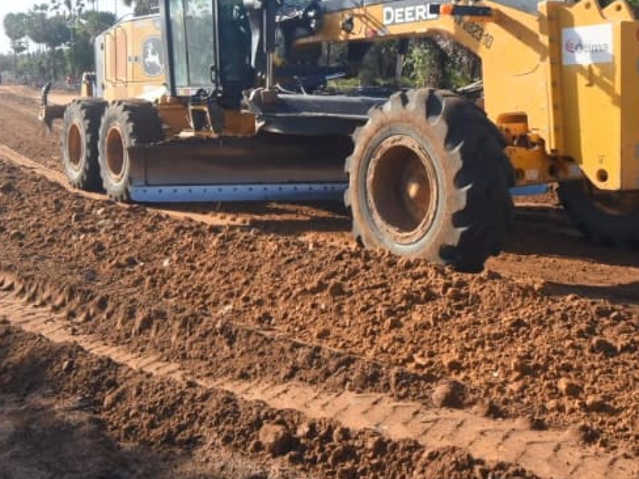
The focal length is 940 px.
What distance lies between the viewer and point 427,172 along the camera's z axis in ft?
21.5

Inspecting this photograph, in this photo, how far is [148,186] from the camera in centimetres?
1011

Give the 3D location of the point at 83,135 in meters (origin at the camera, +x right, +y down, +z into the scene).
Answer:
(-2.90, -1.29, 11.37)

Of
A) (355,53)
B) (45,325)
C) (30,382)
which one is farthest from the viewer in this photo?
(355,53)

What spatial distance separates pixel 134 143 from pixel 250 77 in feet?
4.85

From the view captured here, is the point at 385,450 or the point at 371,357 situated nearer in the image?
the point at 385,450

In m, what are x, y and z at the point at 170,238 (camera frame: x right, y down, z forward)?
(-1.30, -0.02, 8.19)

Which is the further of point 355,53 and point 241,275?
point 355,53

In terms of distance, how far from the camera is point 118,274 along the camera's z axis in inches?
287

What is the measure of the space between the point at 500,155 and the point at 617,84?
0.86 m

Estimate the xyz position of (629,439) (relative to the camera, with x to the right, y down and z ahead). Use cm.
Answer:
(135, 86, 426)

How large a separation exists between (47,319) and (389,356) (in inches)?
95.7

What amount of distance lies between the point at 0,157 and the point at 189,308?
1148 cm

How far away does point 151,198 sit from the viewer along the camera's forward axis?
32.7ft

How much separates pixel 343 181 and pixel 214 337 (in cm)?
432

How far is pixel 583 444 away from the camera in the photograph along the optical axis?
4.22 m

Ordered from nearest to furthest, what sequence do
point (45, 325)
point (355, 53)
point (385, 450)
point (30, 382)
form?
point (385, 450)
point (30, 382)
point (45, 325)
point (355, 53)

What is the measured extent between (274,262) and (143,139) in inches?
144

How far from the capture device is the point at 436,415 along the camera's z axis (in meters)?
4.54

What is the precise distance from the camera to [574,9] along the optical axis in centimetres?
624

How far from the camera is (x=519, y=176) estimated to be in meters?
6.36

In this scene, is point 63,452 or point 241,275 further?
point 241,275

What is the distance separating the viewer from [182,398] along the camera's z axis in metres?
4.75
